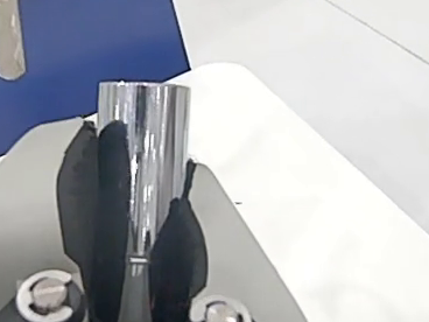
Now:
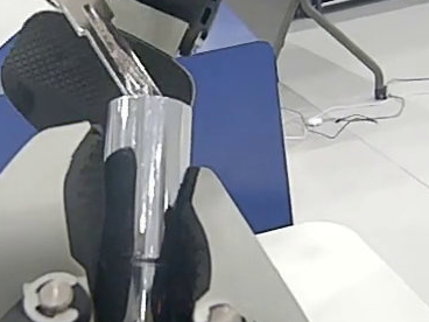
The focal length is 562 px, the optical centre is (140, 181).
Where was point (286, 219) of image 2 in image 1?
[183, 65]
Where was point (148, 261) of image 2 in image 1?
moved
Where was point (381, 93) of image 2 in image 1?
out of view
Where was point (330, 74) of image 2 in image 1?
out of view
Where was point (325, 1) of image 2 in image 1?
out of view
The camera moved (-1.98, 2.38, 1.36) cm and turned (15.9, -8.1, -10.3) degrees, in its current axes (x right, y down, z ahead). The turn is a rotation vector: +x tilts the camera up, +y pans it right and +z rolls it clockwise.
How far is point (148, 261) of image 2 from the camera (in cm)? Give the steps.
Same point in image 1: it moved, so can't triangulate
Depth by eye ≈ 11.0 cm
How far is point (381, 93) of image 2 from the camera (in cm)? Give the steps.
Same point in image 1: out of view, so can't triangulate
Depth by eye ≈ 257.1 cm
